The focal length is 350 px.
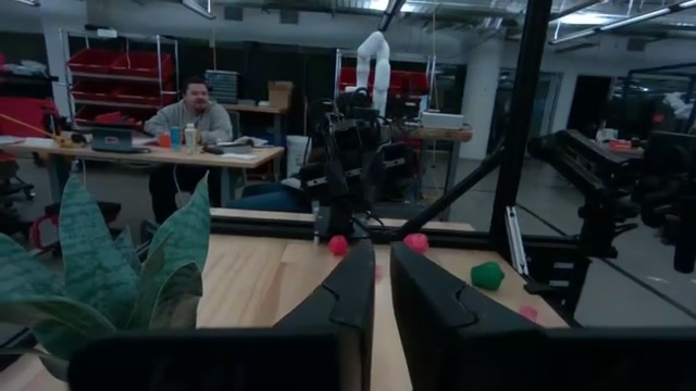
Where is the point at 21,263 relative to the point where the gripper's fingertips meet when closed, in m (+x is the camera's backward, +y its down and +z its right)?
(-0.141, 0.027, -0.247)

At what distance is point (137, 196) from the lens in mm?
3461

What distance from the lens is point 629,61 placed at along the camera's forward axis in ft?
15.704

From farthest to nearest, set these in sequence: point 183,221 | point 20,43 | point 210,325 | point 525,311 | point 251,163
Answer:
point 20,43 > point 251,163 > point 525,311 > point 210,325 > point 183,221

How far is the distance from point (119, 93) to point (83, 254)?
5765mm

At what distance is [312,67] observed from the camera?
16.103 ft

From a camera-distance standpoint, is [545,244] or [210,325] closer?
[210,325]

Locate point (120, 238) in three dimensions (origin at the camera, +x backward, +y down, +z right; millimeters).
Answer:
(-302, 34, -199)

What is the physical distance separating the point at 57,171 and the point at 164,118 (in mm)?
836

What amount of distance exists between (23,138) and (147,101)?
110.76 inches

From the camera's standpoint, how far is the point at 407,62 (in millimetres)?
4856

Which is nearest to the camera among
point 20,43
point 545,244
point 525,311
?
point 525,311

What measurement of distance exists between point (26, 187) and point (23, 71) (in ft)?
3.144

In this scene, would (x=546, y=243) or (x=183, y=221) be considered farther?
(x=546, y=243)

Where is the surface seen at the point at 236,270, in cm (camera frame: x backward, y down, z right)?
(-64.6, 13.3, -20.9)

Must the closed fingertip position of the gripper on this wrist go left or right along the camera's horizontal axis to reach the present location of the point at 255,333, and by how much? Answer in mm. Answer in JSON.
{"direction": "left", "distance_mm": 20}

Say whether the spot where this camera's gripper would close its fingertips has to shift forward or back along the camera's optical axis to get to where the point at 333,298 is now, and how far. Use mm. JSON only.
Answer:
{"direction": "back", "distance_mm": 41}

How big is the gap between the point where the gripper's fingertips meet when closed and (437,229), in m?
0.794

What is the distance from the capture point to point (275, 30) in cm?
494.7

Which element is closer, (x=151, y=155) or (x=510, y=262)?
(x=510, y=262)

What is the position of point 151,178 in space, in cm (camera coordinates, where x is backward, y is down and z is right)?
(-294.0, -17.0, -166.9)

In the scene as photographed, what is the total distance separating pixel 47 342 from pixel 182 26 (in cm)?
568.1

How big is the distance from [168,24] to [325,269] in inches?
216.35

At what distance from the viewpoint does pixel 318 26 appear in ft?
16.279

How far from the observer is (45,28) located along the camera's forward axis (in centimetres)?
471.7

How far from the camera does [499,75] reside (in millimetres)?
4986

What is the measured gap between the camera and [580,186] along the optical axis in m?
0.793
